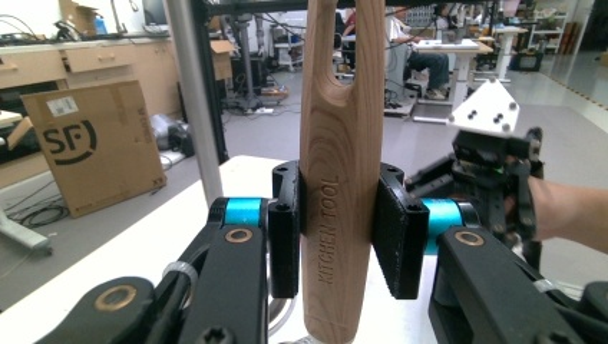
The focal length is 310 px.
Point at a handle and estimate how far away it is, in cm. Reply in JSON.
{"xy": [340, 138], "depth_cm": 8.6}
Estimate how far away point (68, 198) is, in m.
1.651
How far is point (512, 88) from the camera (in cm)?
418.0
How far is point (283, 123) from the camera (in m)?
3.069
